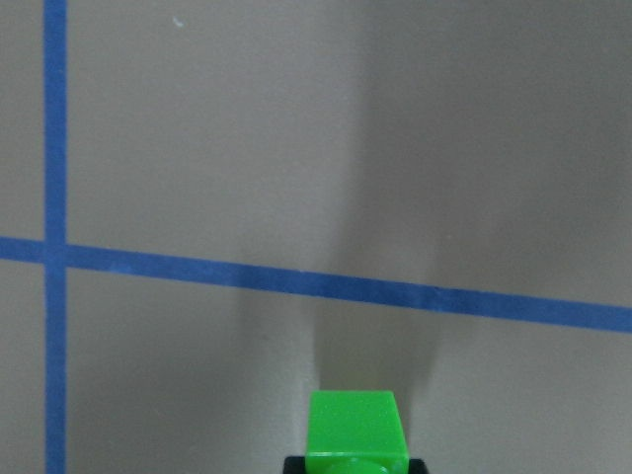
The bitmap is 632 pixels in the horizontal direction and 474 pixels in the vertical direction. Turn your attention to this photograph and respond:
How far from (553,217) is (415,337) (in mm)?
70

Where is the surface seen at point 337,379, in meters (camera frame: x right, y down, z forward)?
(0.008, 0.060, 0.190)

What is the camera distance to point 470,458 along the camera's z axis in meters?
0.19

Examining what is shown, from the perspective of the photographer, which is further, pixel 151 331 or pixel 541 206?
pixel 151 331

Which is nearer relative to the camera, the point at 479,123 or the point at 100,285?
the point at 479,123

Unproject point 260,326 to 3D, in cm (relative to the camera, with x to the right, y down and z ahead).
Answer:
(-2.4, 3.8, 19.0)

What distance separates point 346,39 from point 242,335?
0.12 meters

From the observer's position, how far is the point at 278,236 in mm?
184

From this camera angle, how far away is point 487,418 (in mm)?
186

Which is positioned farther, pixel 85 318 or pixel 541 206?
pixel 85 318

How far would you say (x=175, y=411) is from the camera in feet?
0.65

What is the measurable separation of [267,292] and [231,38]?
3.96 inches

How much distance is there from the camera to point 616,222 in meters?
0.17

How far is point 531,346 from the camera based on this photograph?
180 mm

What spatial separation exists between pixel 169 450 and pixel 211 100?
15.2 centimetres

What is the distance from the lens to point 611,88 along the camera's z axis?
0.16 meters

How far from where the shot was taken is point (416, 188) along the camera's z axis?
0.578 feet

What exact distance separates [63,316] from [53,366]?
24 mm

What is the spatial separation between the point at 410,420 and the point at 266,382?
0.204 ft

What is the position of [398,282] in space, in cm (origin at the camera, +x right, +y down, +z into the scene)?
(3.2, 1.9, 18.2)

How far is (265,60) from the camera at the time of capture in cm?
17.4
